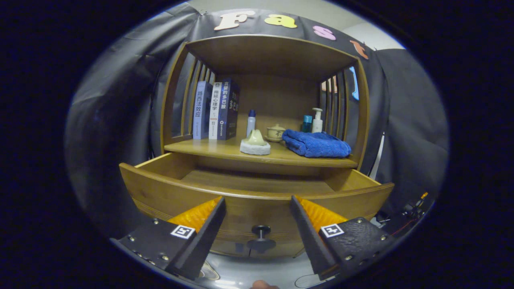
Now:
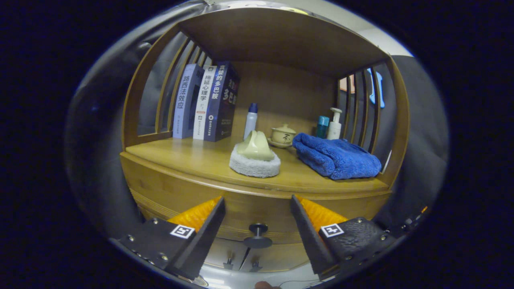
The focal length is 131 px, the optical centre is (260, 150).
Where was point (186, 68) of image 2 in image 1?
[198, 85]
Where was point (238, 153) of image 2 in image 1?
[245, 142]
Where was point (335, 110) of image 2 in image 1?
[316, 110]
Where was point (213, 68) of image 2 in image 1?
[219, 84]
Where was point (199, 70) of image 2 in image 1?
[208, 85]
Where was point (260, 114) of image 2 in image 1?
[258, 118]
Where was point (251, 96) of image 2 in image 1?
[250, 104]
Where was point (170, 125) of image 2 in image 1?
[190, 129]
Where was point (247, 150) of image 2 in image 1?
[250, 140]
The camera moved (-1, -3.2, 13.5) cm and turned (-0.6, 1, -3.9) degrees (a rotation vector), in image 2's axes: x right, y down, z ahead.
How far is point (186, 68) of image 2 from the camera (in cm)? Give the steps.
Match in image 1: (198, 85)
Lens distortion: too large to triangulate
Estimated depth ≈ 26.3 cm
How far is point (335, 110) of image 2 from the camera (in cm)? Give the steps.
Match in image 1: (316, 110)
Lens distortion: too large to triangulate
Estimated depth ≈ 39.6 cm
